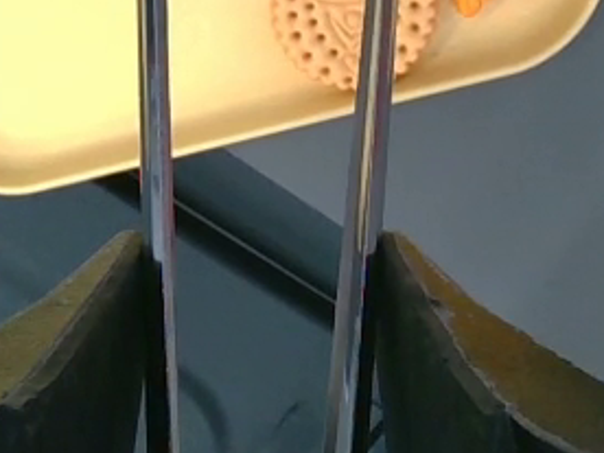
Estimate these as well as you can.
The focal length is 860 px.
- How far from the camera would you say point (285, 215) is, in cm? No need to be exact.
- Approximately 30cm
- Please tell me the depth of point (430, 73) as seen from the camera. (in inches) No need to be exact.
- Approximately 10in
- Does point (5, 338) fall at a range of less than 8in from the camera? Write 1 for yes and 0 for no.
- 1
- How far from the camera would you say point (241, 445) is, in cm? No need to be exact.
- Approximately 32cm
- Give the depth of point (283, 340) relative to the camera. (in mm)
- Approximately 304mm
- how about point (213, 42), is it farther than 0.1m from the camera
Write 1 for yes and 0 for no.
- 1
